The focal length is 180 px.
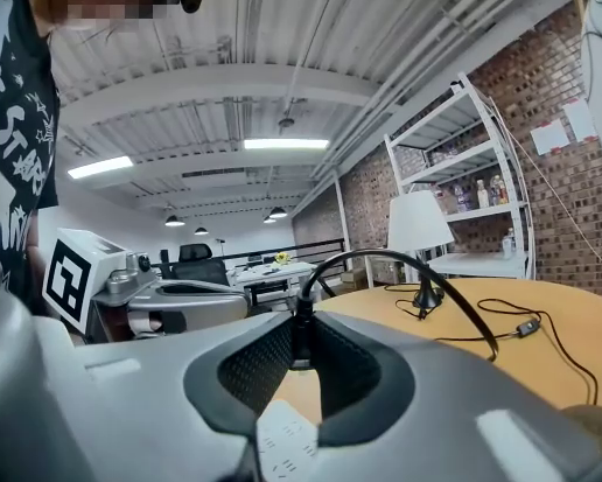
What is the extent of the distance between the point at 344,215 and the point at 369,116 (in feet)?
6.42

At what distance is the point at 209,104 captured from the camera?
63.80 inches

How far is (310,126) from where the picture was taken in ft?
7.97

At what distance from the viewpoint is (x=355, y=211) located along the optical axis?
3145 millimetres

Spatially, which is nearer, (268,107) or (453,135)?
(453,135)

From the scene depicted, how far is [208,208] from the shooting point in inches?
171.99

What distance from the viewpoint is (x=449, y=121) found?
3.188 feet

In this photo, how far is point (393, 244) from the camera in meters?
0.49

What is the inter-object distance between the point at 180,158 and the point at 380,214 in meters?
3.48

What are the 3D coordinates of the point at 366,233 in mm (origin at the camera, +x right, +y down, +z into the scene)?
(1157, -115, 2939)

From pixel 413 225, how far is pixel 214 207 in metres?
4.86

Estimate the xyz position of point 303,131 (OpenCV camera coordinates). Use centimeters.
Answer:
(3.4, -179.0, 253.8)

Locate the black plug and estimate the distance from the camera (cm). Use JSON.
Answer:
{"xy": [301, 319], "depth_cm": 10.3}

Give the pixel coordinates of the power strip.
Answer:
[285, 438]

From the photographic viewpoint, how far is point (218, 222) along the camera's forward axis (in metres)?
4.47

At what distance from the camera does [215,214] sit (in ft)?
14.61

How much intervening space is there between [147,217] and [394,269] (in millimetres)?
5825

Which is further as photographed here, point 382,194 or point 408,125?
point 382,194

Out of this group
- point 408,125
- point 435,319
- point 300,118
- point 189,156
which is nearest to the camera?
point 435,319
